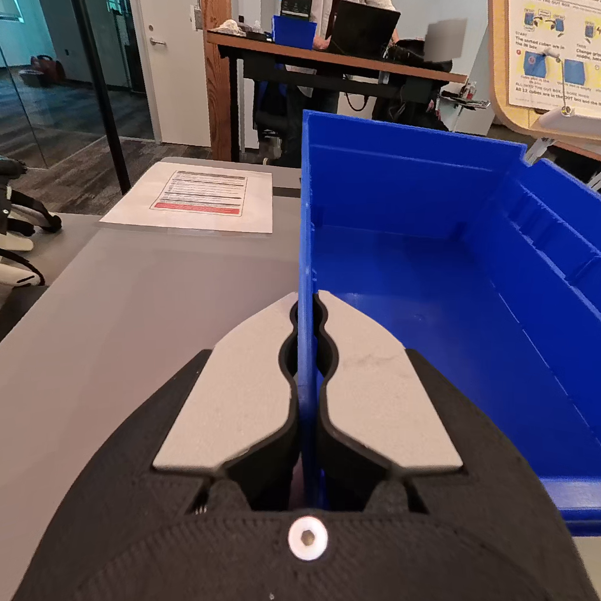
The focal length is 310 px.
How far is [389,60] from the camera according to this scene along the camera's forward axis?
5.182 feet

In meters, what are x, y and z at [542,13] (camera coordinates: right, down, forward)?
(0.309, -0.363, 0.415)

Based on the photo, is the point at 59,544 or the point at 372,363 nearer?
the point at 59,544

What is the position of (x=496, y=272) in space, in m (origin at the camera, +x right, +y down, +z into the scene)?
(0.187, -0.025, 0.294)

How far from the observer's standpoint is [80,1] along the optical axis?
1.295 m

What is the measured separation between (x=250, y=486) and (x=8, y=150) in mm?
4146

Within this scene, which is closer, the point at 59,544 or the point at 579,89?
the point at 59,544

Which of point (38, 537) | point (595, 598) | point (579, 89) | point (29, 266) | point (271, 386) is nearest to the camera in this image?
point (595, 598)

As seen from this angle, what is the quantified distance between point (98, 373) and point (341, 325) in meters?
0.206

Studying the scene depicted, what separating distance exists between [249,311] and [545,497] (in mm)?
266

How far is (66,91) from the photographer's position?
5058mm

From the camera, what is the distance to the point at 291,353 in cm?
9.7

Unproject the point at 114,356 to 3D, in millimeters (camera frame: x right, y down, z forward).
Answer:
(-141, 44, 241)

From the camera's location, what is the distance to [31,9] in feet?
14.480

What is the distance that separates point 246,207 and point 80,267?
24.7cm

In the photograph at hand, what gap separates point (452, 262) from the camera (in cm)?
31.8

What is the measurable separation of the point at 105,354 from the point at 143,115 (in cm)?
449.4

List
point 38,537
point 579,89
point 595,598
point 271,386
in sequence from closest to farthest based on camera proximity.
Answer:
point 595,598 → point 271,386 → point 38,537 → point 579,89

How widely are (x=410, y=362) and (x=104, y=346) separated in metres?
0.247

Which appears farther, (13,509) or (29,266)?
(29,266)

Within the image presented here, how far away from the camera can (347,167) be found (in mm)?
307

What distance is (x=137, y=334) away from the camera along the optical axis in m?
0.262

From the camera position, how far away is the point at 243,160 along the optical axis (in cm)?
361.1
